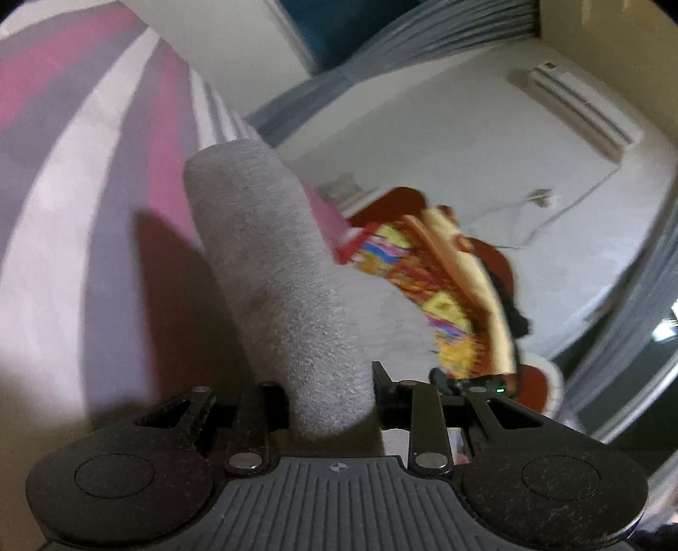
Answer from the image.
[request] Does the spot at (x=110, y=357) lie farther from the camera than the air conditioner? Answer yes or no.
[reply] No.
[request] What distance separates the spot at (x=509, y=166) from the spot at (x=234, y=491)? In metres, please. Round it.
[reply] About 1.77 meters.
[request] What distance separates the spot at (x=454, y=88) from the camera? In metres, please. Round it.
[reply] About 1.69 meters.
